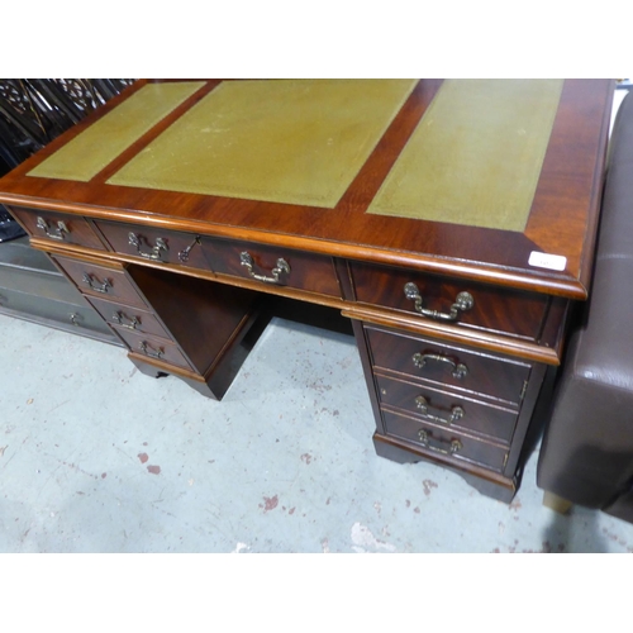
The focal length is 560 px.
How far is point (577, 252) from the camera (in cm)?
86.6
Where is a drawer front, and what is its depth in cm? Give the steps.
Position in the image: (450, 295)
Opposite edges: (353, 280), (543, 318)
Size in pixels = sqrt((543 - 353)**2 + (318 - 280)**2) = 194 px
Physical size ~ 33.8 cm
Distance from the camera = focal length * physical size / size in pixels = 560 * 33.8 / 194 = 97.6 cm
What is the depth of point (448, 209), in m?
0.966
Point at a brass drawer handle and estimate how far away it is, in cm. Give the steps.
Position in the image: (437, 314)
Opposite edges: (407, 298), (469, 309)
Size in pixels = sqrt((469 - 407)**2 + (309 - 298)**2) = 63 px
Physical size ~ 10.8 cm
Distance from the camera = focal length * physical size / size in pixels = 560 * 10.8 / 63 = 96.0 cm
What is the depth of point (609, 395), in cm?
95.7
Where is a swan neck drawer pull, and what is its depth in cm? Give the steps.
Position in the image: (441, 358)
Opposite edges: (413, 356), (467, 371)
Size in pixels = sqrt((467 - 413)**2 + (371 - 356)**2) = 56 px
Physical size ~ 11.2 cm
Distance from the camera = focal length * physical size / size in pixels = 560 * 11.2 / 56 = 112.0 cm
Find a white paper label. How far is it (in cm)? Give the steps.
Position in the image: (547, 261)
Opposite edges: (529, 258), (566, 263)
Size in pixels = sqrt((566 - 529)**2 + (263 - 258)**2) = 37 px
Physical size ~ 5.7 cm
Distance from the camera = focal length * physical size / size in pixels = 560 * 5.7 / 37 = 86.3 cm
